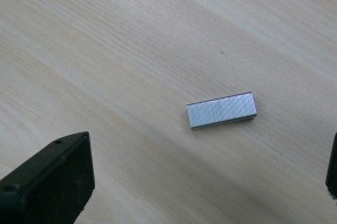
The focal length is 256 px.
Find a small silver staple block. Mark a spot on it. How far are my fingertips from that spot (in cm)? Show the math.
Where the fingertips would meet: pixel (207, 141), depth ≈ 11.2 cm
Small silver staple block: pixel (221, 110), depth ≈ 12.8 cm
Ahead = object depth − fingertip depth = 12.8 − 11.2 = 1.6 cm
Right of the fingertips ≈ 0.8 cm
Down from the fingertips ≈ -1.4 cm
Straight-line distance = √(ahead² + right² + down²) = √(1.6² + 0.8² + (-1.4)²) = 2.3 cm
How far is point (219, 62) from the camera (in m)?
0.143
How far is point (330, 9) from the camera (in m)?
0.142
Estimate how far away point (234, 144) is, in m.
0.135
